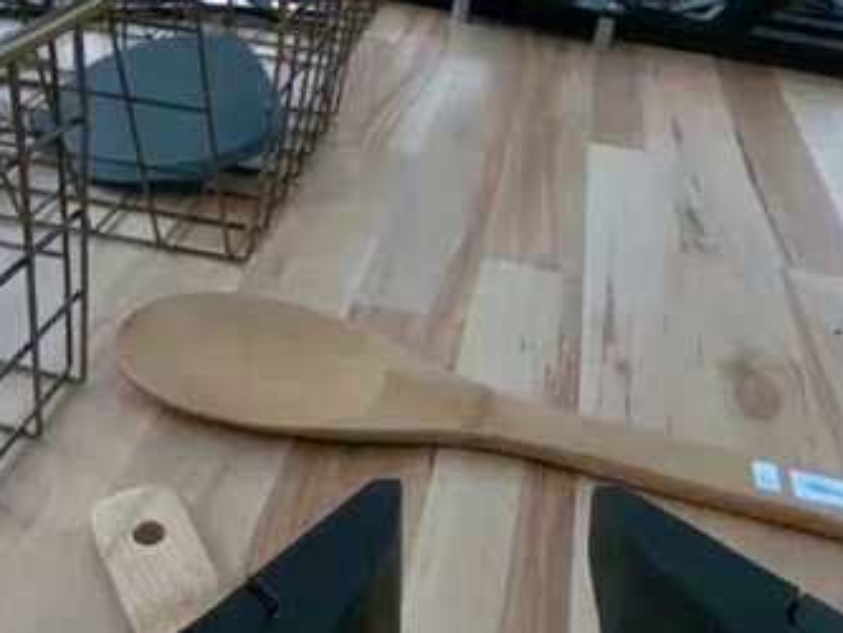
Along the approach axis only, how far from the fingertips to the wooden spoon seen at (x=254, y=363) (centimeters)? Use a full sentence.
Measured along the approach axis, the fingertips are short of the wooden spoon seen at (x=254, y=363) by 17.5 centimeters.
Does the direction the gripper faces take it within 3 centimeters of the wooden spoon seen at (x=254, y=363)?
No.
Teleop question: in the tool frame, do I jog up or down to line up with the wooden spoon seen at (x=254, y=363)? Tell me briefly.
Shift down.
